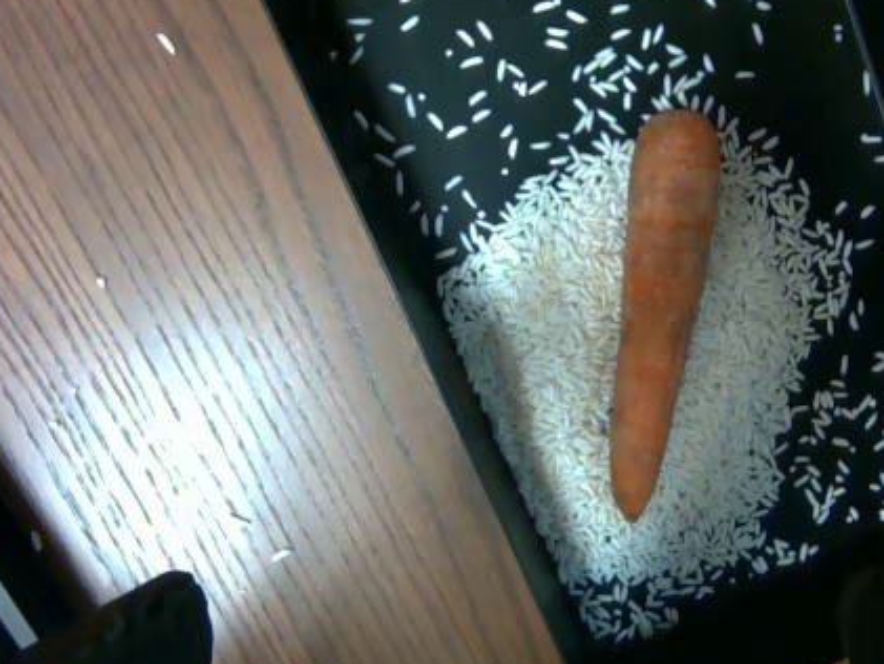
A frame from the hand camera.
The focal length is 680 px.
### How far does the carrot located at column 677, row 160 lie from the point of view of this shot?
~0.200 metres

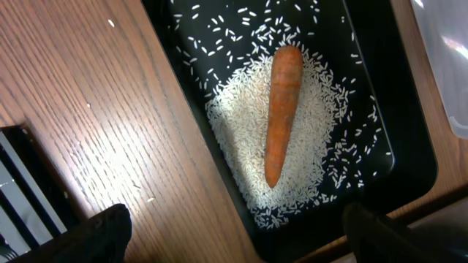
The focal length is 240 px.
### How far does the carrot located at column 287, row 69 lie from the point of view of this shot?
~0.200 metres

